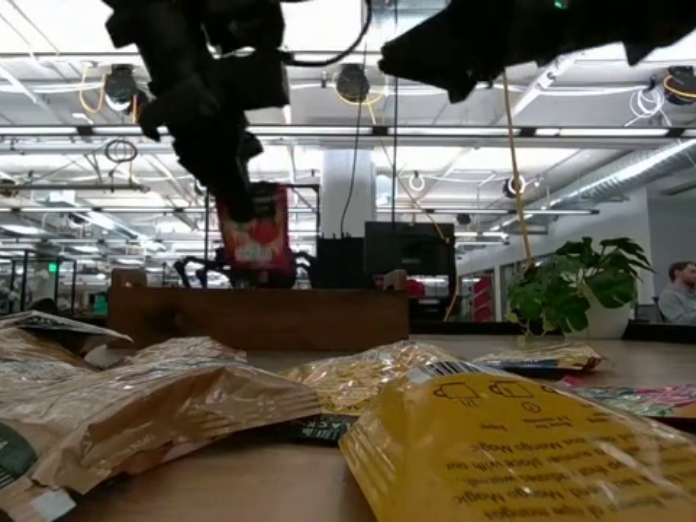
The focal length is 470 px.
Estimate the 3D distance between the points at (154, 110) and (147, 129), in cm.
1.4
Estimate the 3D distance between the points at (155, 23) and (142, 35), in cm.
1.6
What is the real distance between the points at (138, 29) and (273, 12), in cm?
12.1
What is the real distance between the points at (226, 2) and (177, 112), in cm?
14.9
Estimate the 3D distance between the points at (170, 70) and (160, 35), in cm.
3.2
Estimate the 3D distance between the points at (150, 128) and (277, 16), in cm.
18.4
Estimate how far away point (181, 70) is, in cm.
40.3
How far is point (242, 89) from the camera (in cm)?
39.9
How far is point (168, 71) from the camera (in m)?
0.405
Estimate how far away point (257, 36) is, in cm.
44.4
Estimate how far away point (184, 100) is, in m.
0.334
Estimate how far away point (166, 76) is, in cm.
40.7
